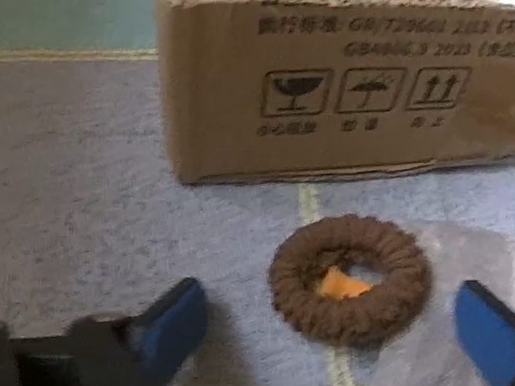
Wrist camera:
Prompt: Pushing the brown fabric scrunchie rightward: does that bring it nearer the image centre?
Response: No

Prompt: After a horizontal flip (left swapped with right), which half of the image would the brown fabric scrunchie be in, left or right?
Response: Left

